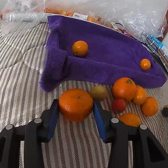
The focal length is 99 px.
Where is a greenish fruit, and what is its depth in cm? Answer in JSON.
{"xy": [98, 92], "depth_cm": 13.4}
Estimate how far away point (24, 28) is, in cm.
23.2
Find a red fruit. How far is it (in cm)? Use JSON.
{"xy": [118, 105], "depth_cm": 12.9}
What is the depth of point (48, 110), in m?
0.092
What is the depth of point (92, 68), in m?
0.145
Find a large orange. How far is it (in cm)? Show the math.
Position in the image: (75, 104)
Endpoints: (58, 103), (93, 106)
Size in pixels = sqrt((93 - 58)**2 + (106 - 103)**2) = 35 px
Physical size ~ 3.9 cm
Depth = focal length * physical size / size in pixels = 99 * 3.9 / 35 = 11.0 cm
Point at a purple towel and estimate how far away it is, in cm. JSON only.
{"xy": [101, 54], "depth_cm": 22.5}
